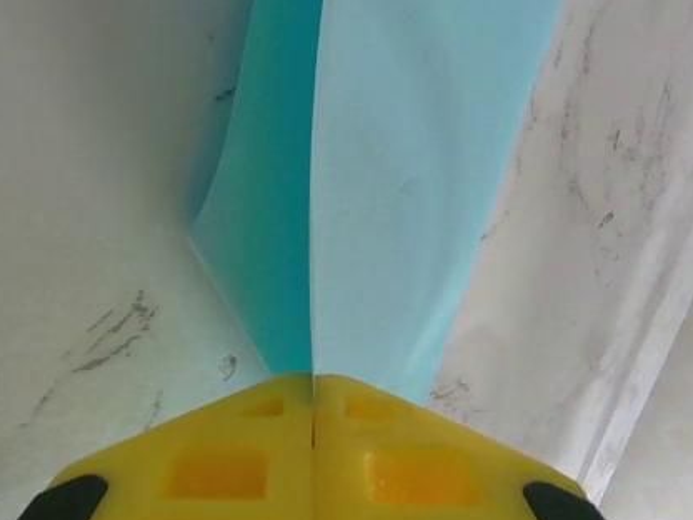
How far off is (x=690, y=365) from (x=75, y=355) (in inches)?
27.22

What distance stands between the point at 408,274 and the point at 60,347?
0.08 metres

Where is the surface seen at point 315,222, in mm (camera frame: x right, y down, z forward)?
(-5, -6, 110)

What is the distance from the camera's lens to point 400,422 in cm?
7.7

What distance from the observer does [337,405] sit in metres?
0.08

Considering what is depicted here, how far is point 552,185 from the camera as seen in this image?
200 mm

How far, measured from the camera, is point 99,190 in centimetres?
7.6

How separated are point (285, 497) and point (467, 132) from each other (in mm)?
96

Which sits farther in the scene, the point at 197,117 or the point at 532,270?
the point at 532,270

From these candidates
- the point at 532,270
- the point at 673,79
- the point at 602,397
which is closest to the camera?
the point at 532,270

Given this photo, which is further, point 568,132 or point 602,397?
point 602,397

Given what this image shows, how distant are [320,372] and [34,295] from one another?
0.07m

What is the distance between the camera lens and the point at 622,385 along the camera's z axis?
47.8cm

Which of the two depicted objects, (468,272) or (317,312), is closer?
(317,312)

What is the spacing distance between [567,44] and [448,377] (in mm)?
99

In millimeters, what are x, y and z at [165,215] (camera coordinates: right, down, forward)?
(-24, -6, 86)

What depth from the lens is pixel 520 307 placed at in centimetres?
22.5

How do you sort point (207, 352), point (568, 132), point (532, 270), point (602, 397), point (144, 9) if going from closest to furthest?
point (144, 9) < point (207, 352) < point (568, 132) < point (532, 270) < point (602, 397)

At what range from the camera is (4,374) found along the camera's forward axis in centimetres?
7.7

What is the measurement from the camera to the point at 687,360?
2.176 ft

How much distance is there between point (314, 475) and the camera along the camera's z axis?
0.216ft

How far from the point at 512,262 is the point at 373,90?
10.6cm

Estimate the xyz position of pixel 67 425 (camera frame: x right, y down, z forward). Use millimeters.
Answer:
(-38, 22, 88)
